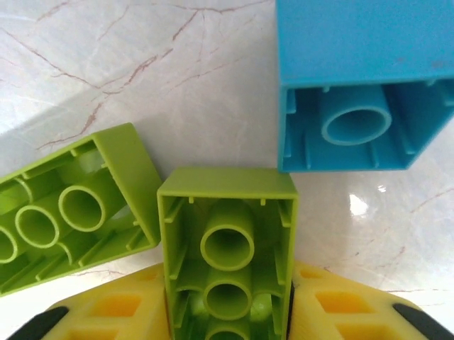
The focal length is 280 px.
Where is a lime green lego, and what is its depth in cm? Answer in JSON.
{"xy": [228, 219], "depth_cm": 6.7}
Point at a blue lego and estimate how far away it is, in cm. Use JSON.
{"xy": [366, 65], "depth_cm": 4.5}
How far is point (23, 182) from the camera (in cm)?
7.6
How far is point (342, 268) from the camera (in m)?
0.09
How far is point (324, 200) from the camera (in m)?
0.08
